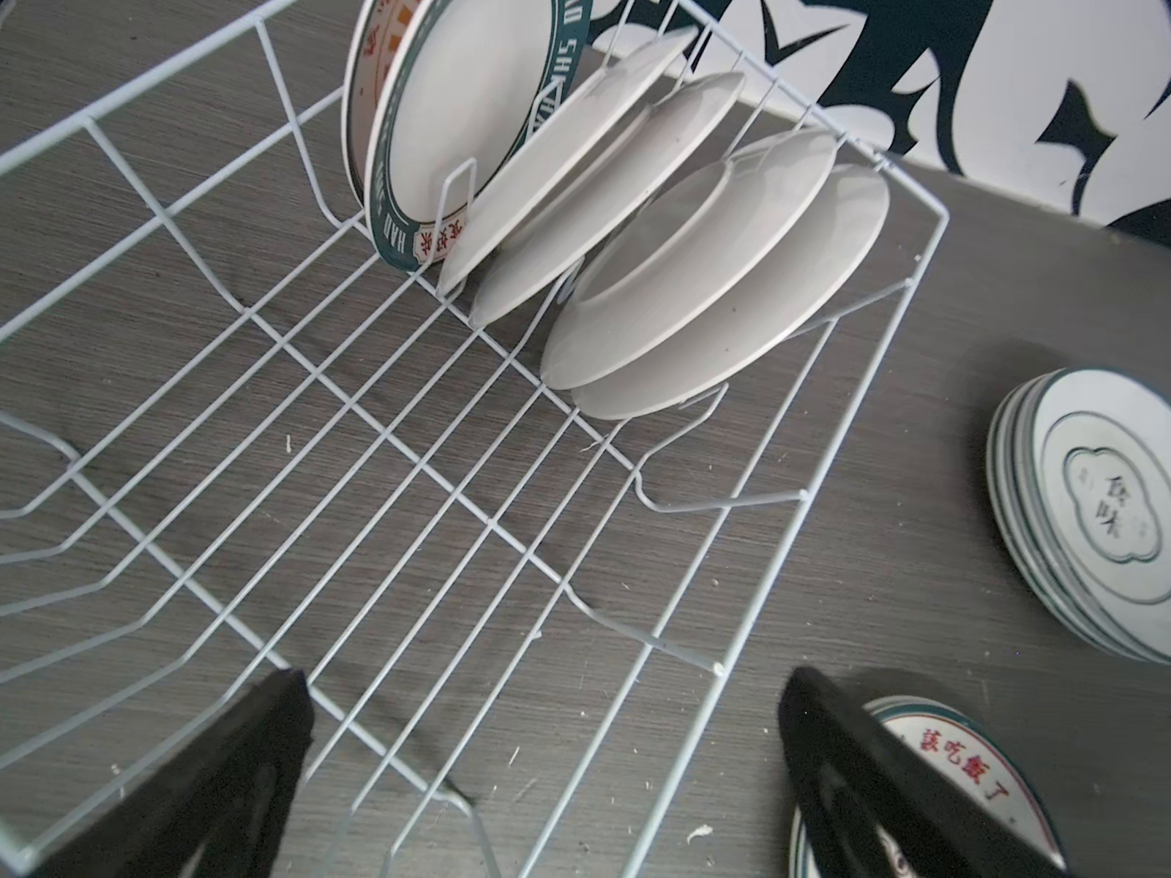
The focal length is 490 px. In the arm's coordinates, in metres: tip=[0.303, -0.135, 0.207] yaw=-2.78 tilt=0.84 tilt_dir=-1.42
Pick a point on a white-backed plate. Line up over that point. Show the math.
White-backed plate: at (801, 272)
Spot straight below the gripper: (456, 643)
Error right in the picture ≈ 0.115 m
Error up in the picture ≈ 0.133 m
Picture right, in the arm's axes = (cos(yaw), sin(yaw)) = (cos(-2.78), sin(-2.78)) = (-0.935, -0.354)
Picture up, in the arm's axes = (-sin(yaw), cos(yaw)) = (0.354, -0.935)
Move = error right · picture right + error up · picture up = 0.115 · (-0.935, -0.354) + 0.133 · (0.354, -0.935) = (-0.060, -0.165) m
New position = tip + move = (0.303, -0.135) + (-0.060, -0.165) = (0.243, -0.300) m
Distance to move = √((-0.060)² + (-0.165)²) = 0.176 m
Already lined up (within 0.02 m)? 0.176 ≥ 0.02, so no
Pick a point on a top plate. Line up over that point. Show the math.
Top plate: at (616, 86)
Spot straight below the gripper: (456, 643)
Error right in the picture ≈ 0.040 m
Error up in the picture ≈ 0.202 m
Picture right, in the arm's axes = (cos(yaw), sin(yaw)) = (cos(-2.78), sin(-2.78)) = (-0.935, -0.354)
Picture up, in the arm's axes = (-sin(yaw), cos(yaw)) = (0.354, -0.935)
Move = error right · picture right + error up · picture up = 0.040 · (-0.935, -0.354) + 0.202 · (0.354, -0.935) = (0.034, -0.203) m
New position = tip + move = (0.303, -0.135) + (0.034, -0.203) = (0.337, -0.338) m
Distance to move = √(0.034² + (-0.203)²) = 0.206 m
Already lined up (within 0.02 m)? 0.206 ≥ 0.02, so no
